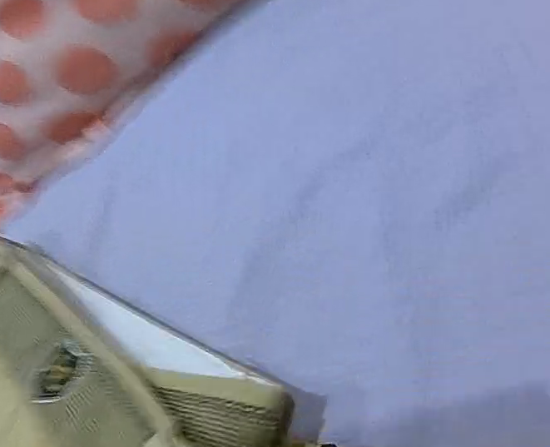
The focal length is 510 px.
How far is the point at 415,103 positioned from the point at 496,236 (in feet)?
0.175

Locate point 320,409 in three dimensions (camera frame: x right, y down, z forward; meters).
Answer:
(0.014, 0.050, 0.136)

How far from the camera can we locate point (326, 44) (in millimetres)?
191

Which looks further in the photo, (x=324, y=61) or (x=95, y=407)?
(x=324, y=61)

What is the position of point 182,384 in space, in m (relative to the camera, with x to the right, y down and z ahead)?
(-0.027, 0.048, 0.148)

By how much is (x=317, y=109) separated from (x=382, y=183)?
0.042 meters

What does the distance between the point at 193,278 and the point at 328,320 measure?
0.199 feet

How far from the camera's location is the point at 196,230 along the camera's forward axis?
194 millimetres

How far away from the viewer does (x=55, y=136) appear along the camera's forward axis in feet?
0.926

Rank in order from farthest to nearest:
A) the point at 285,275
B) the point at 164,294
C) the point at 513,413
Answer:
the point at 164,294 > the point at 285,275 > the point at 513,413

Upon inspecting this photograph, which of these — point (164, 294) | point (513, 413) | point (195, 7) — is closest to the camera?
point (513, 413)

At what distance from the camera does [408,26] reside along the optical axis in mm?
172

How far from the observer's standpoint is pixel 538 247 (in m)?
0.121

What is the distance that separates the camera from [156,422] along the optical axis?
13.7cm

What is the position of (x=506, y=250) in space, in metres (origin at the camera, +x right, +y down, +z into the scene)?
(0.061, 0.004, 0.126)

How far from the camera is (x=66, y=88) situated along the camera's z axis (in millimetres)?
261

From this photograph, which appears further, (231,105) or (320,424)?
(231,105)

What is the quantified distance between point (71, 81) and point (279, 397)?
207 millimetres

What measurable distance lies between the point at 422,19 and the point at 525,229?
0.086m

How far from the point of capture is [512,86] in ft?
0.469

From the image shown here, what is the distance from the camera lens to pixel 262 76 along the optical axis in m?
0.205

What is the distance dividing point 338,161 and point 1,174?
242mm

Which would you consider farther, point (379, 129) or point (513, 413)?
point (379, 129)
